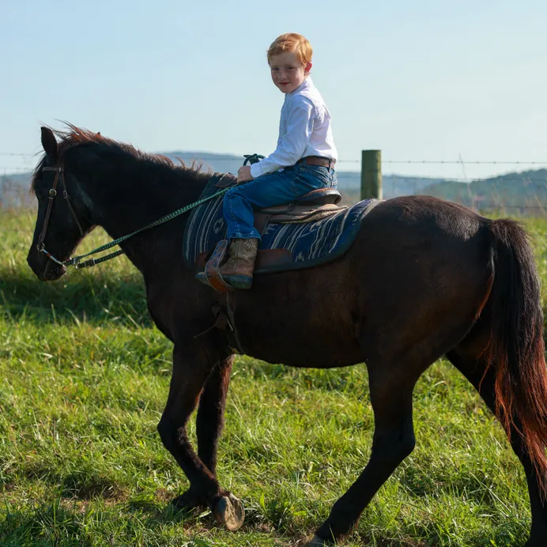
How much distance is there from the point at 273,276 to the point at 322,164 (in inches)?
27.3

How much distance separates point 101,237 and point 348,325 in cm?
678

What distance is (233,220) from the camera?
3816mm

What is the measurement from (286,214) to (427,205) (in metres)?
0.79

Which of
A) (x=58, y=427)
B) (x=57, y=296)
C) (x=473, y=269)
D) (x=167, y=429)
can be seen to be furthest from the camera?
(x=57, y=296)

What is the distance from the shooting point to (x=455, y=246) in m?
3.37

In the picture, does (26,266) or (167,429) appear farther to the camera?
(26,266)

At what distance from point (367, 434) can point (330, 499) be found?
3.21 feet

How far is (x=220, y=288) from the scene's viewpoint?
12.7 ft

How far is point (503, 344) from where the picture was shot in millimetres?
3420

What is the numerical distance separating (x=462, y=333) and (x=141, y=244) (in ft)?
6.69

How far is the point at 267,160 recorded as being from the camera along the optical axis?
3.86m

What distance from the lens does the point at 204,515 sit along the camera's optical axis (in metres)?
4.01

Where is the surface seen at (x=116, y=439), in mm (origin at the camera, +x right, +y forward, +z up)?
(-1115, 4973, -1183)

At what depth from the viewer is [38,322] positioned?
7430 mm

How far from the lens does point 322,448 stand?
188 inches

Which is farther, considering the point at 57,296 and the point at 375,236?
the point at 57,296

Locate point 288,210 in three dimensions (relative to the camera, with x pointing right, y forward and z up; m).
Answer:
(0.08, 3.89, 0.35)

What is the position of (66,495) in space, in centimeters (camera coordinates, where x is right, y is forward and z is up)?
(-127, 428, -136)

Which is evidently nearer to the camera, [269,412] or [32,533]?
[32,533]

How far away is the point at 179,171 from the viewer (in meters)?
4.42

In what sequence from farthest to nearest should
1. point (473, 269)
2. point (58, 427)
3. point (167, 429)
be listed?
1. point (58, 427)
2. point (167, 429)
3. point (473, 269)

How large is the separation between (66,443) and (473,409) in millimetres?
3052
